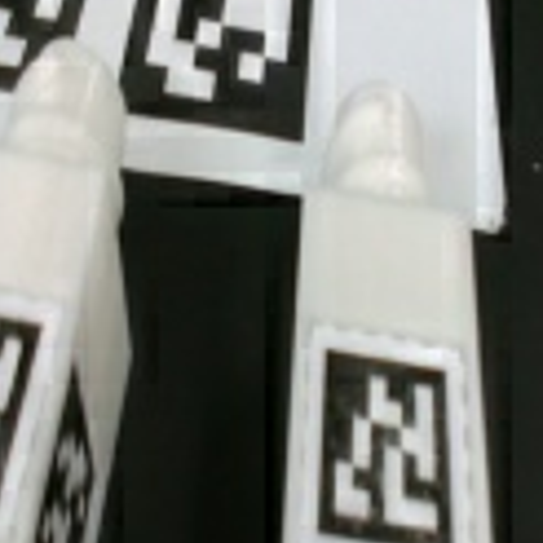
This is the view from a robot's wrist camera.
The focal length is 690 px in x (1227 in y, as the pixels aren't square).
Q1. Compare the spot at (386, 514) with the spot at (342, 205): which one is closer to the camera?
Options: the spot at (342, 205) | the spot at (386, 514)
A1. the spot at (386, 514)

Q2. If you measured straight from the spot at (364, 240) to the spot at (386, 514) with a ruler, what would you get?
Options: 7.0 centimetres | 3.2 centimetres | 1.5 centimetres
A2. 3.2 centimetres

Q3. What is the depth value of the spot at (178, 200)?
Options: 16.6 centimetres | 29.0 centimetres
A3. 16.6 centimetres

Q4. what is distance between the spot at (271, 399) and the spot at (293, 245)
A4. 2.6 centimetres.

